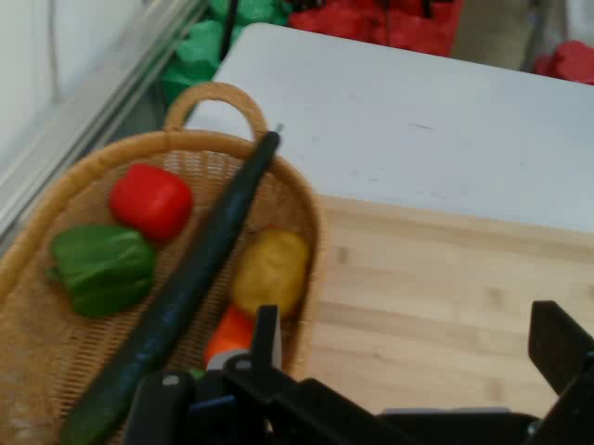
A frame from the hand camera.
### Depth of pixel (116, 289) from the viewer? Answer in a sentence.
It's about 48.7 centimetres away.

### Which is the more distant of pixel (436, 271) and the cucumber located at (175, 311)? Answer in a sentence.
Pixel (436, 271) is deeper.

### What's the distance from my viewpoint to pixel (60, 195)? Answer in a sentence.
The depth is 52.0 centimetres.

### If I'm looking through this camera, how far away is pixel (302, 178)? Answer in a sentence.
It's roughly 55.1 centimetres from the lens.

### Which is nearest the camera out of the basket located at (37, 362) and pixel (90, 140)? Answer in a sentence.
The basket located at (37, 362) is closer.

### From this vantage point, how far off is pixel (109, 229)? Tell me briefly.
Somewhere near 50.1 centimetres.

